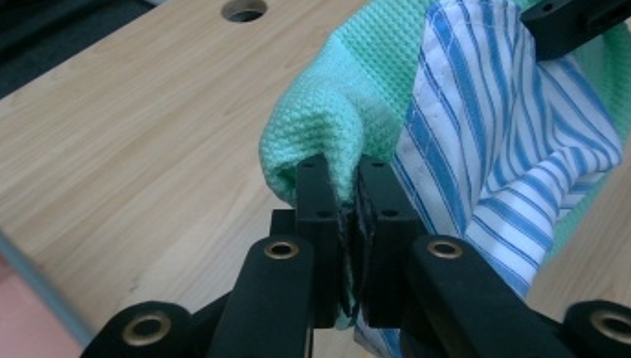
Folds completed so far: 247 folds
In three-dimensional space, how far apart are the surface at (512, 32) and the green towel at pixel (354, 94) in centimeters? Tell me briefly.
Approximately 6.3 cm.
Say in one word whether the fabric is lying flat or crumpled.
Crumpled
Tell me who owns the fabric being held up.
I can't tell who owns it from the photo.
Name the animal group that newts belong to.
Newts are amphibians.
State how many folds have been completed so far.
247 folds
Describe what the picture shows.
Black robotic grippers are holding green textured fabric and blue-and-white striped fabric above a light wood-grain tabletop.
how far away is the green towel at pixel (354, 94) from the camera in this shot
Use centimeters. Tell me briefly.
Estimated at 11.7 cm.
